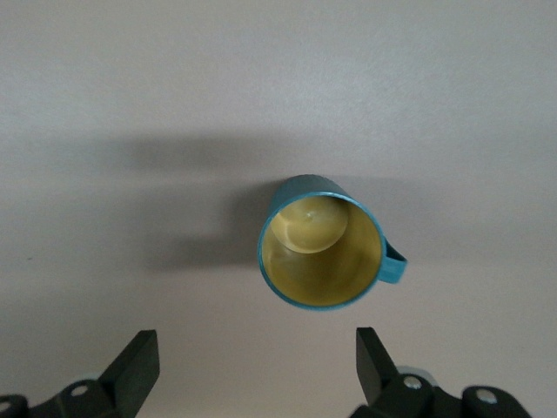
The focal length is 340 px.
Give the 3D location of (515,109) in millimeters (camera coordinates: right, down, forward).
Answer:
(204, -88, 289)

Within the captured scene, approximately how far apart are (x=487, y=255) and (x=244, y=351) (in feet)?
0.851

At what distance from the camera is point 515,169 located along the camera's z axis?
0.302 metres

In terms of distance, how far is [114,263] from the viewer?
323 millimetres

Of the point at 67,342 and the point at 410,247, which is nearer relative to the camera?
the point at 410,247

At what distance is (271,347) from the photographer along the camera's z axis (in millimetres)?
345

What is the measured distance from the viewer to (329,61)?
0.918 feet

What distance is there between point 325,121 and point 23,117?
0.858 feet

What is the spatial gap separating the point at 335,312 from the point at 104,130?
0.897ft

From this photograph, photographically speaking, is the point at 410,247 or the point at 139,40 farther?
the point at 410,247

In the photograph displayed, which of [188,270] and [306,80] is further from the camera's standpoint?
[188,270]

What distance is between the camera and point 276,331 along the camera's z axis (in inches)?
13.41

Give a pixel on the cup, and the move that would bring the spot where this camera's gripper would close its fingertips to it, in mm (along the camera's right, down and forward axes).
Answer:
(322, 252), offset (49, -20, 148)

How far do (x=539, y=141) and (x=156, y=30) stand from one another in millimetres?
343

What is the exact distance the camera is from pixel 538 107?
11.37 inches

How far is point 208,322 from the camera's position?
33.8cm

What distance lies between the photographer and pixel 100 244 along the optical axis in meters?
0.318

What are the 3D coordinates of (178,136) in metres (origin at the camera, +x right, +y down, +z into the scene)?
(-0.089, -0.065, 0.294)
